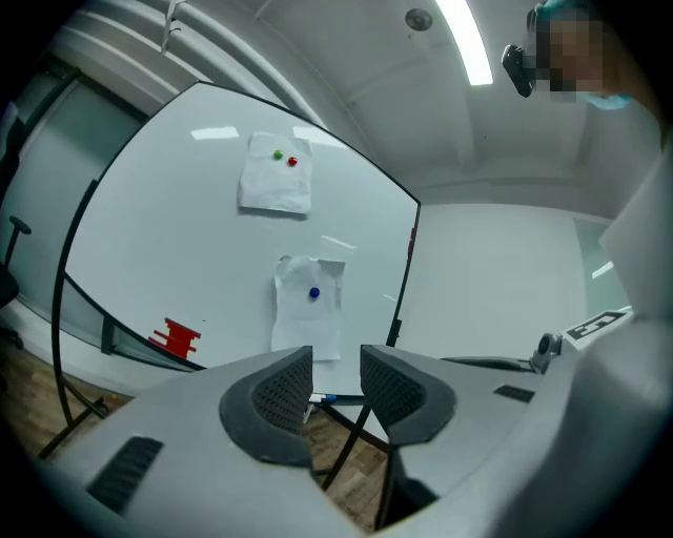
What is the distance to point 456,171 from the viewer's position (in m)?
1.510

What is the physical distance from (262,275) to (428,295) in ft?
4.465

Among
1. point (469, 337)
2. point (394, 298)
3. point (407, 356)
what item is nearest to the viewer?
point (407, 356)

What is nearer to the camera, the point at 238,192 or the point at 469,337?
the point at 238,192

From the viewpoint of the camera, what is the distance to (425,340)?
114.1 centimetres

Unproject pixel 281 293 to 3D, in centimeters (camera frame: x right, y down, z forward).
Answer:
(-14.9, 6.6, 40.4)

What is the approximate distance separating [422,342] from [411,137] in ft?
6.972

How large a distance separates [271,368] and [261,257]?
369 mm

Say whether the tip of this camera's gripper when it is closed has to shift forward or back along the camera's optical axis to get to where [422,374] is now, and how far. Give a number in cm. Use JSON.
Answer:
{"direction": "back", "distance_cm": 4.7}

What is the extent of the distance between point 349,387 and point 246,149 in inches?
33.29

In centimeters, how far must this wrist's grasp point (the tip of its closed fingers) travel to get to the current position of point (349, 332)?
40.3

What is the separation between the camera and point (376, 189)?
0.595m

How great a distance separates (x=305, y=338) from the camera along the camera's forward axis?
0.416 metres

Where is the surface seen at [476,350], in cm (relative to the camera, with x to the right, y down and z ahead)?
(102.6, 60.4, 86.8)

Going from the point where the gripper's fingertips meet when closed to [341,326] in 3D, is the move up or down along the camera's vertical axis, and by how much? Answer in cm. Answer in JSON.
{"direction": "down", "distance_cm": 12.5}

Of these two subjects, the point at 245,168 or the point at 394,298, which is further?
the point at 394,298

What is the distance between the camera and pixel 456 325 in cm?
103.7

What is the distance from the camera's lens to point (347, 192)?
53.0 cm

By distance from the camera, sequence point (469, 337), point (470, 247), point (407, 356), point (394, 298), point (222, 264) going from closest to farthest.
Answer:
point (407, 356), point (222, 264), point (394, 298), point (469, 337), point (470, 247)

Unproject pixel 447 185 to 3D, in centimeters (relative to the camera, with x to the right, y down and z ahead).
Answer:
(138.1, -105.1, 162.7)

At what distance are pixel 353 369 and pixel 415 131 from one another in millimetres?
2183

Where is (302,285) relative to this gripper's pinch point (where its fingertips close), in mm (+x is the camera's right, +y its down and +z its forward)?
(-105, -8, 321)

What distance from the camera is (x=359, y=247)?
1.735 ft

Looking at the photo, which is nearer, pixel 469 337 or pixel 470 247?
pixel 469 337

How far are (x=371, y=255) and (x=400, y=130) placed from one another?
72.14 inches

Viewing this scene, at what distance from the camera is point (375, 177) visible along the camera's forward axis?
601 mm

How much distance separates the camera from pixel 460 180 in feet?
5.034
